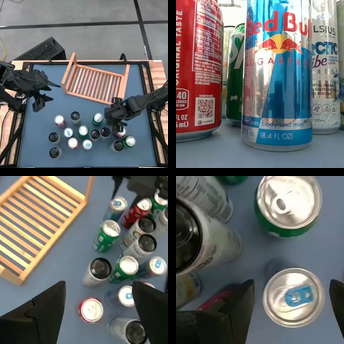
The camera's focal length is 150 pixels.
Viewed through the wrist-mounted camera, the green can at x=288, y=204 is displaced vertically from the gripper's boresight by 0.056 metres up.
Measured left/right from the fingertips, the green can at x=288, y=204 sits 0.004 metres left.
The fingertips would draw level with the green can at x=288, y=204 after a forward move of 0.037 metres.
